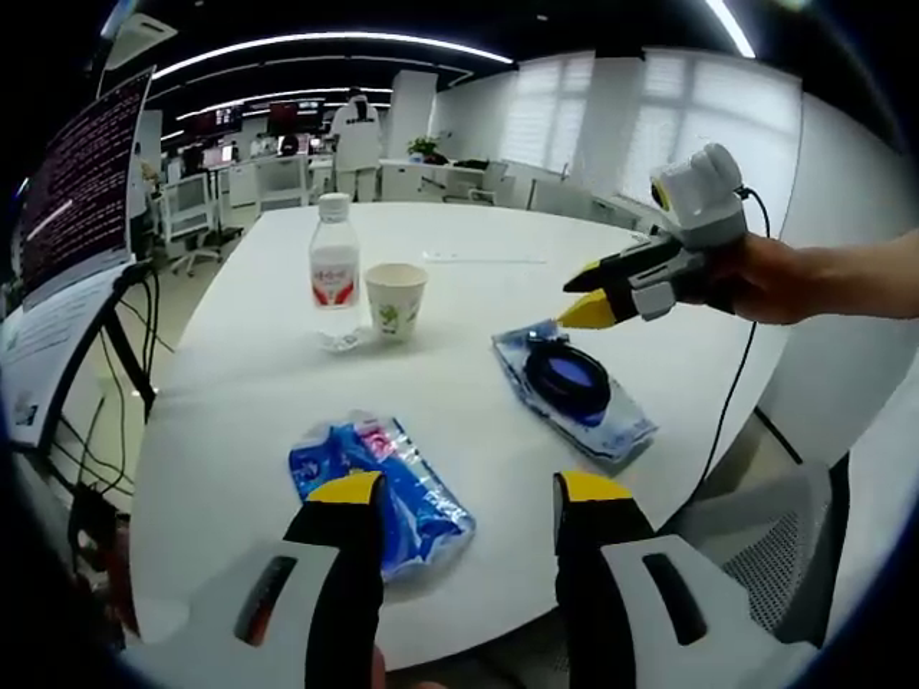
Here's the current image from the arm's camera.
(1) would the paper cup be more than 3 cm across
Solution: yes
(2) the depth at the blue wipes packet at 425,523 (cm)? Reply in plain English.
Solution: Estimated at 19.4 cm.
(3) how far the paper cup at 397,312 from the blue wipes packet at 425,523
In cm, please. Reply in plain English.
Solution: Roughly 22.7 cm.
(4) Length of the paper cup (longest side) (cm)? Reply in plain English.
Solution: 9.5 cm end to end.
